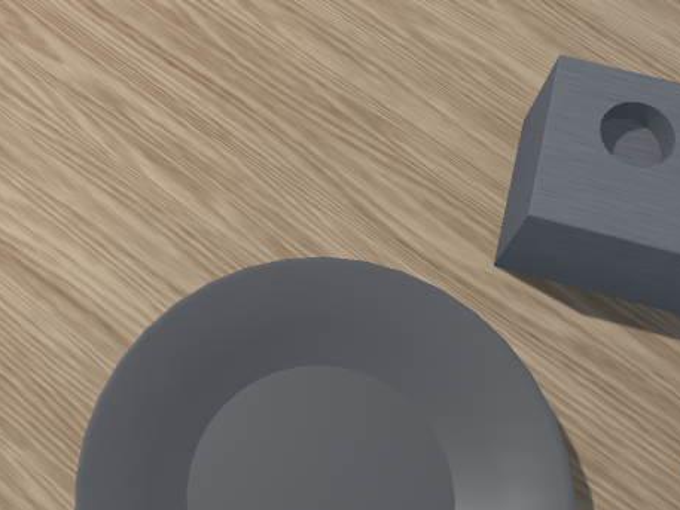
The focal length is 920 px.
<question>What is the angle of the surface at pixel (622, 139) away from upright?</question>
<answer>90 degrees</answer>
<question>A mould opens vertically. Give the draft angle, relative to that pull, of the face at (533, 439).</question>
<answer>59 degrees</answer>
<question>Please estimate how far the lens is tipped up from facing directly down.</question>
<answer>22 degrees</answer>
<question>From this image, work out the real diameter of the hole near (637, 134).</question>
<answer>3 centimeters</answer>
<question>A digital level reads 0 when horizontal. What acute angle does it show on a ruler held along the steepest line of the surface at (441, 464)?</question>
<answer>1 degree</answer>
